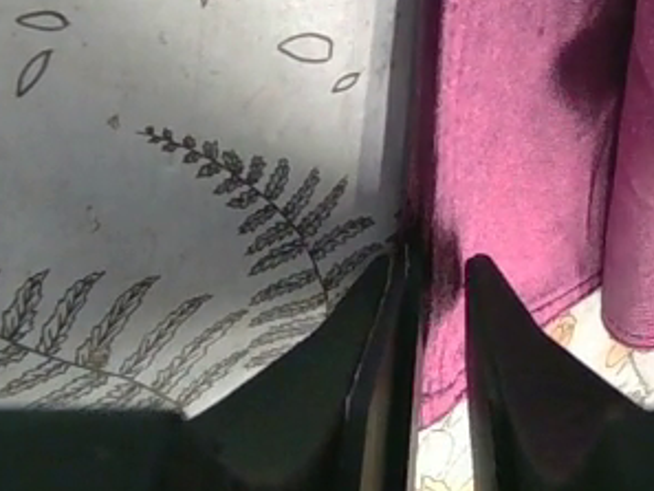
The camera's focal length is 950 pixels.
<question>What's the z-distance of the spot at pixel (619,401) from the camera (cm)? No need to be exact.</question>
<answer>9 cm.</answer>
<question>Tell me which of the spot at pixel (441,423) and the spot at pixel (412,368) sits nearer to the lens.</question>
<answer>That would be the spot at pixel (412,368).</answer>
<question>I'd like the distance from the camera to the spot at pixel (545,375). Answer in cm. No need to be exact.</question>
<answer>It's about 9 cm away.</answer>
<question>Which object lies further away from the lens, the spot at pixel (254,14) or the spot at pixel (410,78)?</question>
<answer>Farther: the spot at pixel (410,78)</answer>
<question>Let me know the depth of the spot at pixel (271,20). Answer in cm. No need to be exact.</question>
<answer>11 cm from the camera.</answer>
